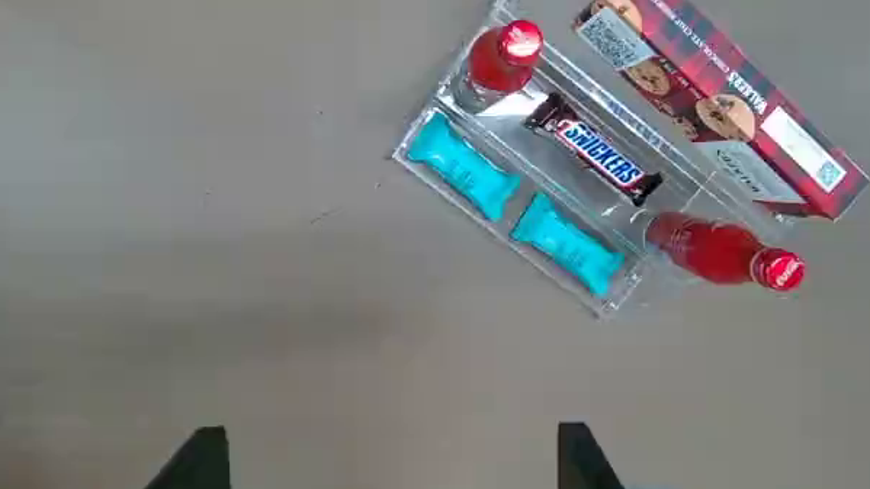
Operator: For alignment with the red box near (716, 83), would you move the gripper left or right?
Robot: right
Operator: Ignoring left-right and up-down, how far ahead of the fingers along the gripper's axis is the chocolate bar near (594, 157) (cm)? Leave out the unit.
Robot: 39.2
Operator: How far left or right of the fingertips is the chocolate bar near (594, 157) (cm)? Leave out the unit. Count left as positive.
Robot: -16.5
Operator: Determine if the end effector, advanced 50 cm along its pointing direction, would still be short of the red box near (716, 83). (Y/N)
Robot: N
